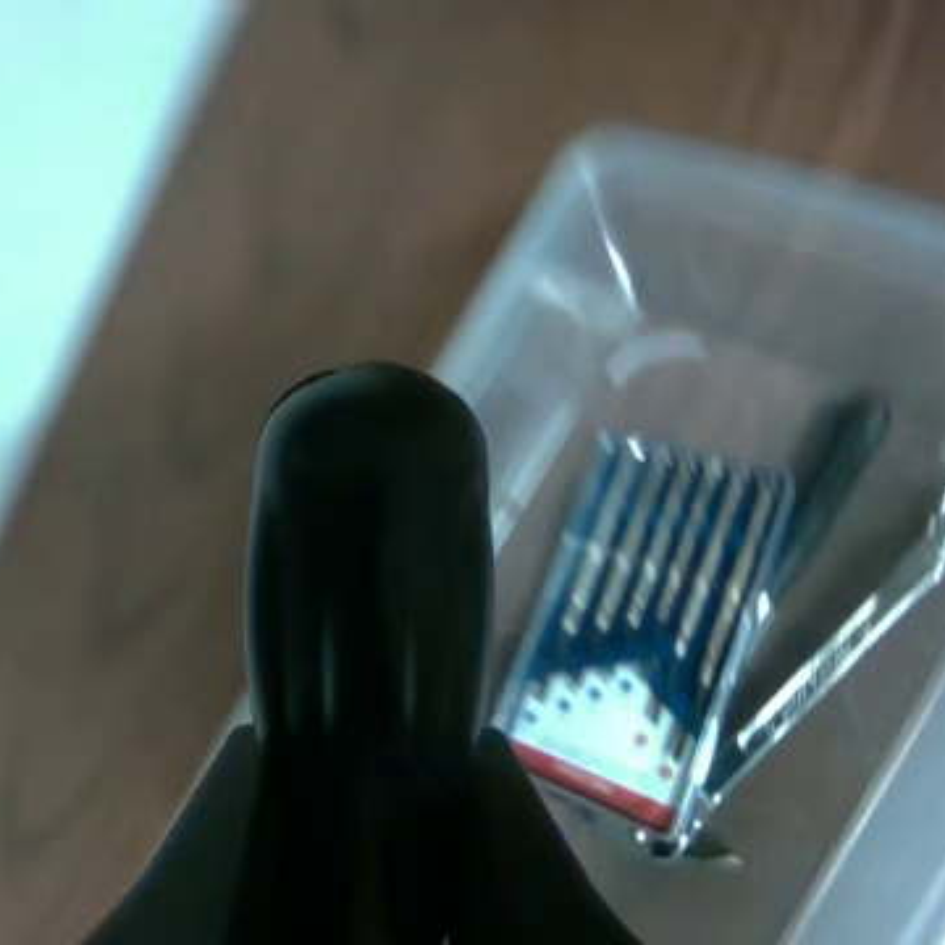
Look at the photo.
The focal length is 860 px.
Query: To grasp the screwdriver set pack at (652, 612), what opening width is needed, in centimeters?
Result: 7.2cm
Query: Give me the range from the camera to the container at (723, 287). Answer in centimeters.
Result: 29.6cm
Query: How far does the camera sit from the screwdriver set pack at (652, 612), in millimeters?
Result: 308mm
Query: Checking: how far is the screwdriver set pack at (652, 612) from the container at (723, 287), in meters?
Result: 0.118m
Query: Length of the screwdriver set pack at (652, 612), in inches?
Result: 5.3in
